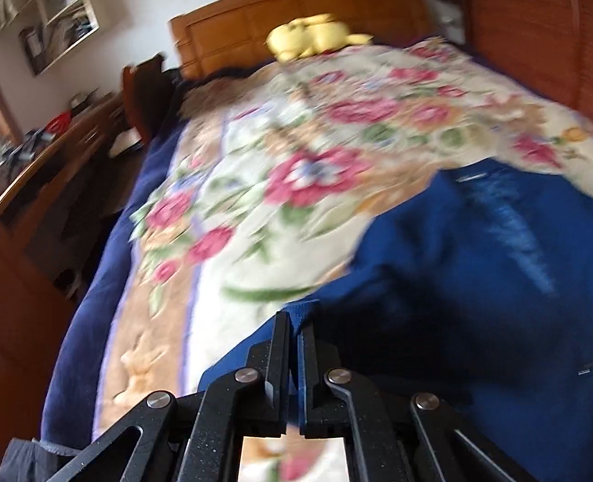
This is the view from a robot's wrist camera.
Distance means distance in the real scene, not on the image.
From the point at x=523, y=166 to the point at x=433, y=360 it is 0.40 m.
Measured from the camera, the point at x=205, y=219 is 0.45 m away.
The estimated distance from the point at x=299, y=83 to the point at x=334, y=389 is 0.98 m.
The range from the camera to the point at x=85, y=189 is 0.89 m.
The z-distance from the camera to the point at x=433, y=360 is 0.21 m.
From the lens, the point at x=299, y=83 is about 0.86 m away.
